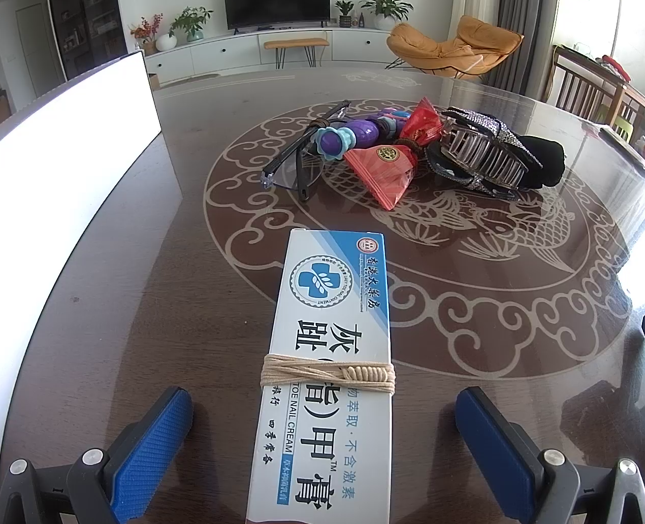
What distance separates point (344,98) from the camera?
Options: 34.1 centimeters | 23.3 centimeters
34.1 centimeters

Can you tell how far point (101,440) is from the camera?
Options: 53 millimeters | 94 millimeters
94 millimeters

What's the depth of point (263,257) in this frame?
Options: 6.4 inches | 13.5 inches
6.4 inches

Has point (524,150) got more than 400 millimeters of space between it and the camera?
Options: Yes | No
No

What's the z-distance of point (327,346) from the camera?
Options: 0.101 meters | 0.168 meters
0.101 meters

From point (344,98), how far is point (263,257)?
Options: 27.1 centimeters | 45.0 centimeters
27.1 centimeters

